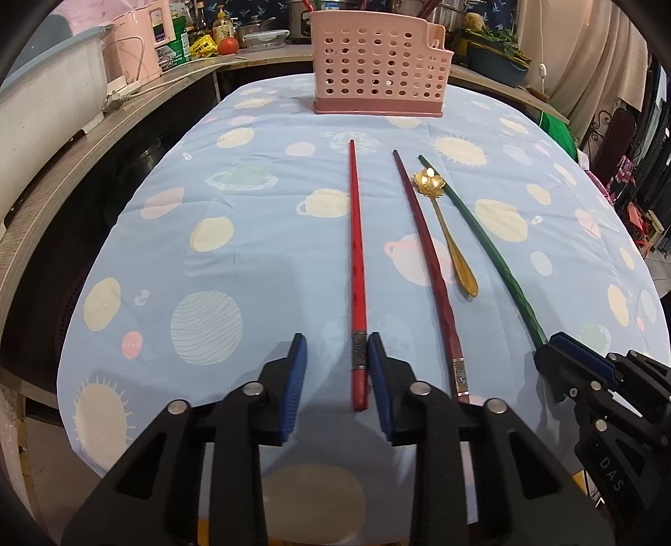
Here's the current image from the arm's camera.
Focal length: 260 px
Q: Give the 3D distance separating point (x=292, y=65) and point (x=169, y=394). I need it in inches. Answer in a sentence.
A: As the crow flies, point (x=292, y=65) to point (x=169, y=394) is 27.7 inches.
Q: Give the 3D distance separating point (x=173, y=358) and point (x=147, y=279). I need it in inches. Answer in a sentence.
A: As the crow flies, point (x=173, y=358) to point (x=147, y=279) is 2.7 inches.
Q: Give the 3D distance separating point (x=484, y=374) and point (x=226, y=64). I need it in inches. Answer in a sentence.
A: As the crow flies, point (x=484, y=374) to point (x=226, y=64) is 26.8 inches.
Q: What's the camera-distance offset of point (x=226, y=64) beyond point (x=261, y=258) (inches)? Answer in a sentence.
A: Seen from the camera, point (x=226, y=64) lies further off than point (x=261, y=258) by about 9.4 inches.
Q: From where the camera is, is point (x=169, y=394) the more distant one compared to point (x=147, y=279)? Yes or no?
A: No.
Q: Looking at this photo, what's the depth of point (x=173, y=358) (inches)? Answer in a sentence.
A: The range from the camera to point (x=173, y=358) is 4.7 inches.
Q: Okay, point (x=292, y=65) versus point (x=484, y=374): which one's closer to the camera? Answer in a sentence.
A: Out of point (x=292, y=65) and point (x=484, y=374), closest to the camera is point (x=484, y=374).
